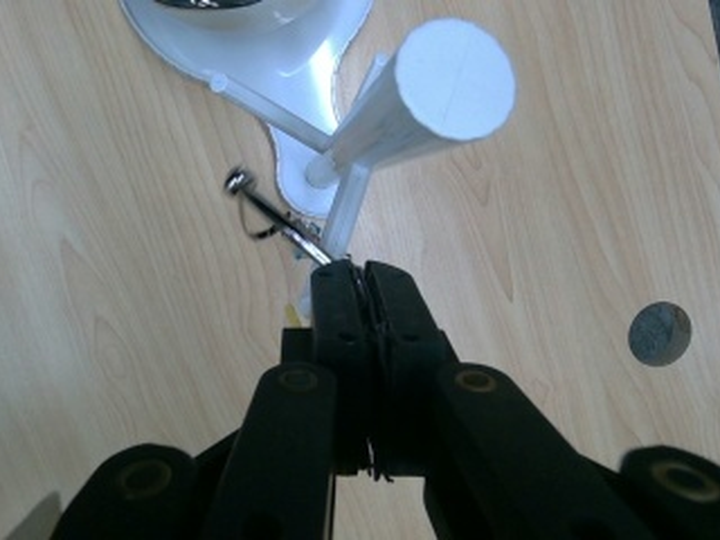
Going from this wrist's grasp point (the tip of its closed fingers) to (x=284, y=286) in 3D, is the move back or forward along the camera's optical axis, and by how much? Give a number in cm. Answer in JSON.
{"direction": "forward", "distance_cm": 22.1}

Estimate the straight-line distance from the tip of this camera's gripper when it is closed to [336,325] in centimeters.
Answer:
2.8

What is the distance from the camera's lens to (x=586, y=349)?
38.0 centimetres

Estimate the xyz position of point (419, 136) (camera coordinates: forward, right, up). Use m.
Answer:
(0.078, 0.009, 0.021)

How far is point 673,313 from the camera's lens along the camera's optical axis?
389mm

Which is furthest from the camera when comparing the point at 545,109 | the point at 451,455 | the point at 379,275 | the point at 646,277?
the point at 646,277

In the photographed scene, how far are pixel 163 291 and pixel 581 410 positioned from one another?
0.321m

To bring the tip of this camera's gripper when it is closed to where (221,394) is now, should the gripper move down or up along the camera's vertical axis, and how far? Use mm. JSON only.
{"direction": "down", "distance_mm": 81}

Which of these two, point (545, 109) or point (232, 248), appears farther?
point (545, 109)

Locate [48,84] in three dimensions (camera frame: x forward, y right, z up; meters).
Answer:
(0.291, -0.197, 0.118)

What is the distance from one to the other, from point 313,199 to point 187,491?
27.6 cm

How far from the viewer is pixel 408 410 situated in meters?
0.080

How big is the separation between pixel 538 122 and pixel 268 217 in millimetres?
197

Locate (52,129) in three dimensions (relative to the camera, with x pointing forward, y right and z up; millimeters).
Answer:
(295, -197, 90)

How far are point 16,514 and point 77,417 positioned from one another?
84mm

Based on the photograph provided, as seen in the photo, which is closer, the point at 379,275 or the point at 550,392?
the point at 379,275

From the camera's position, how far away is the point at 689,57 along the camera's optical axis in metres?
0.362

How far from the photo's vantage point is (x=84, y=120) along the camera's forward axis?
29.7 cm

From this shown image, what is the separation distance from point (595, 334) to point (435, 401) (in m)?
0.349

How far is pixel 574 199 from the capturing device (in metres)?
0.361

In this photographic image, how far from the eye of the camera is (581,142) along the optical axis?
35.7 centimetres

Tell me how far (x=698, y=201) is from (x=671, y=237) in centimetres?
3.2

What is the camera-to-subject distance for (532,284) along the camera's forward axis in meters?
0.365

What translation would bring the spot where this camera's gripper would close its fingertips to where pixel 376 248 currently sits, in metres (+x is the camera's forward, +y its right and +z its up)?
(0.229, 0.013, 0.021)

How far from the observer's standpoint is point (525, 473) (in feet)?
0.177

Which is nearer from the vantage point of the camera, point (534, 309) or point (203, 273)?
point (203, 273)

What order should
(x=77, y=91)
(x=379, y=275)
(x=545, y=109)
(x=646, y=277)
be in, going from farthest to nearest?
(x=646, y=277)
(x=545, y=109)
(x=77, y=91)
(x=379, y=275)
